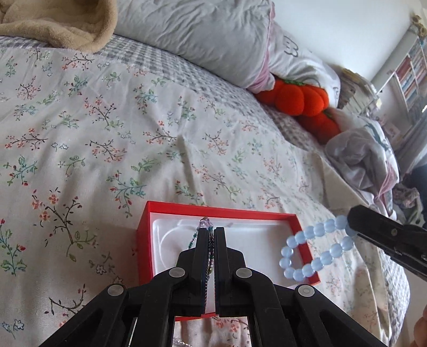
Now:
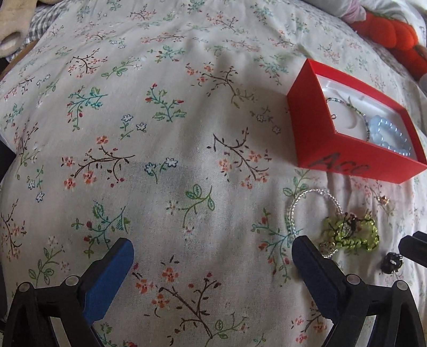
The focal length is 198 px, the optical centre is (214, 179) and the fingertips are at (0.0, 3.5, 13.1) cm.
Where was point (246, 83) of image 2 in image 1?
[89, 220]
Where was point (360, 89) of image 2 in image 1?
[222, 215]
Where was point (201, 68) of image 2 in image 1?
[46, 199]
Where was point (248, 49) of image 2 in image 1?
[109, 158]
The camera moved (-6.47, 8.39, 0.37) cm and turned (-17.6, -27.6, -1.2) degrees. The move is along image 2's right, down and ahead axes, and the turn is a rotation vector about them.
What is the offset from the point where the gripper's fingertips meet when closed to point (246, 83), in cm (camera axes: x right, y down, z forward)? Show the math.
In image 1: (89, 220)
Lens distortion: too large to triangulate
Depth ≈ 19.0 cm
Right of the camera ≈ 3.4 cm
Down from the camera ≈ -10.2 cm
Offset = (right, down, depth) - fingertips = (3.4, -10.2, 19.0) - (0.0, 3.5, 13.1) = (3.4, -13.7, 5.9) cm
Between the fingers? no
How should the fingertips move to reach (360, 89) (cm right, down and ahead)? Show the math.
In image 1: (222, 215)
Lens distortion: too large to triangulate
Depth ≈ 16.1 cm
Right of the camera ≈ 16.8 cm
Down from the camera ≈ -10.3 cm
Offset = (right, down, depth) - fingertips = (16.8, -10.3, 16.1) - (0.0, 3.5, 13.1) = (16.8, -13.8, 3.0) cm
Between the fingers? no
